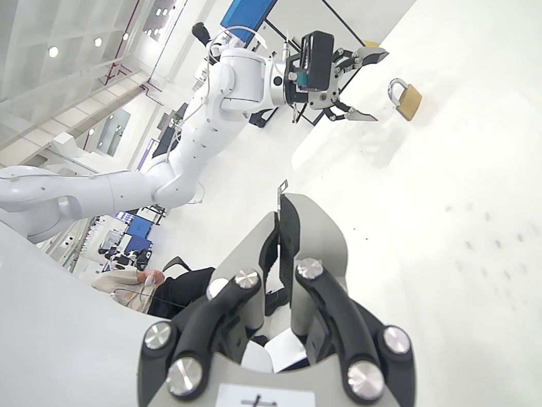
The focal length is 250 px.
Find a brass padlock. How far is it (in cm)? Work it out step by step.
Pixel: (408, 104)
Edges: (395, 106), (413, 86)
Size in the image = √((413 - 395)² + (106 - 86)²) = 27 px
Actual size ≈ 4.2 cm
Distance = focal length · actual size / size in the image = 250 · 4.2 / 27 = 38.9 cm
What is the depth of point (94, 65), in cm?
480.5
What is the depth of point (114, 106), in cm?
508.8
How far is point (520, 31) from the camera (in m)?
0.280
